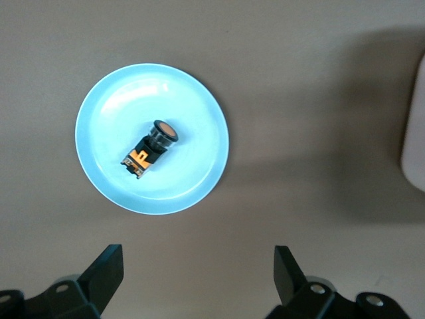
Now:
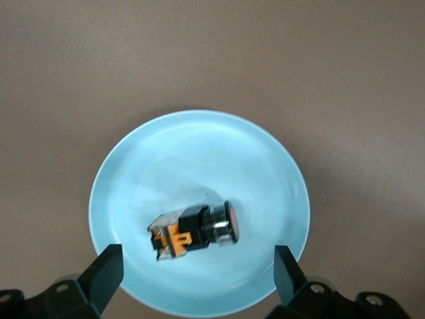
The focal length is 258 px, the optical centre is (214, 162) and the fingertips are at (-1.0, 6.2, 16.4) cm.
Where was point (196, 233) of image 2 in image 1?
[147, 148]
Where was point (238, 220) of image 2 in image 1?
[174, 128]
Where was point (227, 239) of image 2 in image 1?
[170, 143]
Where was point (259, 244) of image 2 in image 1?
[203, 139]
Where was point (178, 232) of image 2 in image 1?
[137, 154]
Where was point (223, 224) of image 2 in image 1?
[159, 135]
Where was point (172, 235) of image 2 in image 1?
[135, 157]
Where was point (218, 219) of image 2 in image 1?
[154, 134]
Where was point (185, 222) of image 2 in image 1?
[138, 146]
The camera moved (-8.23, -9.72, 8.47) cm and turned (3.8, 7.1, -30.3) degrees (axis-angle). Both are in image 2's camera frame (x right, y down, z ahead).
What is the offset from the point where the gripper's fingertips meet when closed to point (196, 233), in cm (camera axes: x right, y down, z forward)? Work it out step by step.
Same point in image 1: (147, 148)
Lens distortion: small
With the camera's turn undone = (147, 148) rotated by (-3.8, -7.1, 30.3) degrees = (126, 123)
Disparity in y = 123 − 233 = -110 px
Pixels from centre = 123 − 162 = -39 px
Depth = (focal length × move down − pixels from centre × move ahead) ÷ disparity = (258 × (-9.72) − (-39) × 8.47) ÷ (-110) = (-2507.76 − (-330.33)) ÷ (-110) = -2177.43 ÷ (-110) = 19.8 cm
Right of the camera = (x − centre x) × depth ÷ focal length = (196 − 214) × 19.8 ÷ 258 = -1.4 cm
Down from the camera = (y − centre y) × depth ÷ focal length = (233 − 162) × 19.8 ÷ 258 = 5.4 cm
From the fingertips = (right, down, depth) − fingertips = (-1.4, 5.4, 19.8) − (-1.0, 6.2, 16.4) = (-0.4, -0.8, 3.4) cm
If I closed now, would that point be between the fingertips? no
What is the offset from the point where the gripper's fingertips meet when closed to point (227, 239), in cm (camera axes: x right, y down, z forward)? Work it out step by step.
Same point in image 1: (170, 143)
Lens distortion: small
With the camera's turn undone = (170, 143) rotated by (-3.8, -7.1, 30.3) degrees = (150, 131)
Disparity in y = 131 − 239 = -108 px
Pixels from centre = 131 − 162 = -31 px
Depth = (focal length × move down − pixels from centre × move ahead) ÷ disparity = (258 × (-9.72) − (-31) × 8.47) ÷ (-108) = (-2507.76 − (-262.57)) ÷ (-108) = -2245.19 ÷ (-108) = 20.8 cm
Right of the camera = (x − centre x) × depth ÷ focal length = (227 − 214) × 20.8 ÷ 258 = 1.0 cm
Down from the camera = (y − centre y) × depth ÷ focal length = (239 − 162) × 20.8 ÷ 258 = 6.2 cm
From the fingertips = (right, down, depth) − fingertips = (1.0, 6.2, 20.8) − (-1.0, 6.2, 16.4) = (2.0, 0.0, 4.4) cm
If I closed now, would that point be between the fingertips? no
